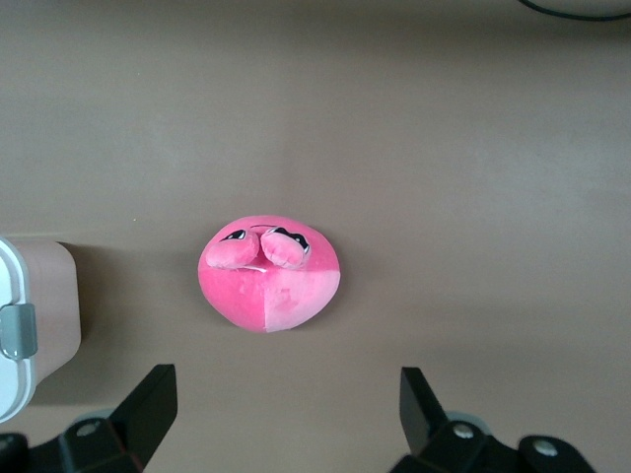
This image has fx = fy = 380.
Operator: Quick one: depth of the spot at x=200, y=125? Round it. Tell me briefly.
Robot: Depth: 57 cm.
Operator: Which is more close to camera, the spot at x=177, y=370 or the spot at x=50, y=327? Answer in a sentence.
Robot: Pretty sure it's the spot at x=50, y=327.
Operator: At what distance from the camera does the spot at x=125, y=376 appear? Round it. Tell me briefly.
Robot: Estimated at 60 cm.
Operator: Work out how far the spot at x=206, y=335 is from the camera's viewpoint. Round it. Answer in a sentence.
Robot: The depth is 59 cm.
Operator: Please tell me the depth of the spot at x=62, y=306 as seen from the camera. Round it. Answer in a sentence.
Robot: The camera is 53 cm from the spot at x=62, y=306.
